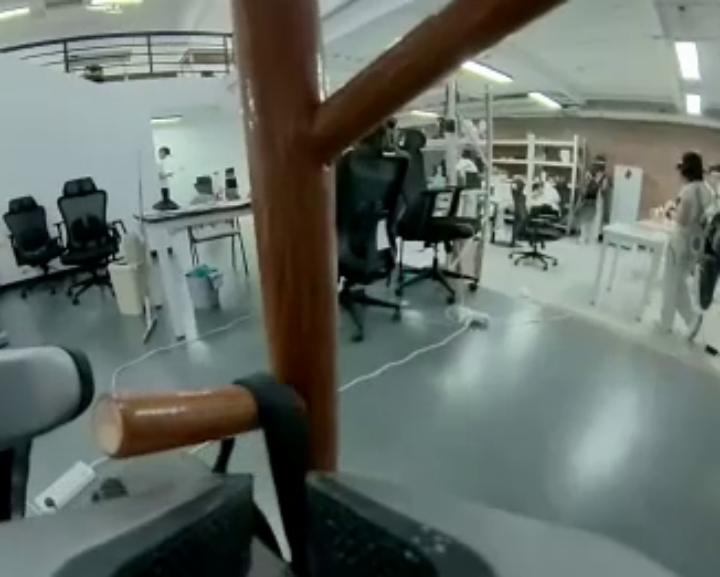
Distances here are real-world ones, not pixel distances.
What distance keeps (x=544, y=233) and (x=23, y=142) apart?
7.295 meters

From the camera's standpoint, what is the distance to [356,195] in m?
1.813

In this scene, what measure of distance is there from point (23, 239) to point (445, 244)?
4619 mm

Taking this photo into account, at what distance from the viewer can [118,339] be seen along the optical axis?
1908 mm

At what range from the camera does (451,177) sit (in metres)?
3.050

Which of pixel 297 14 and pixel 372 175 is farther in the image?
pixel 372 175

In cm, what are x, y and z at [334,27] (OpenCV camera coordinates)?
(-12.6, -294.6, 331.7)

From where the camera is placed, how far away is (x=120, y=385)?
1.450m

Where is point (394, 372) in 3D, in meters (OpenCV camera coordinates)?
(0.187, 0.433, 1.747)

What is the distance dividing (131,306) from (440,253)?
2767mm

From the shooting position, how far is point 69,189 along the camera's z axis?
2530 mm

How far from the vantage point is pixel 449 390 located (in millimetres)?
1636

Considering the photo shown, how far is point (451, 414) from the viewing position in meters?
1.471

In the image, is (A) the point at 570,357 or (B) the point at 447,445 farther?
(A) the point at 570,357

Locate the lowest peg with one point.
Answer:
[184,418]

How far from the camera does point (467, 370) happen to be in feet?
5.934

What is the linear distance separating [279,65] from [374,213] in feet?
6.008

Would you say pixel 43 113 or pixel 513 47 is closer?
pixel 43 113
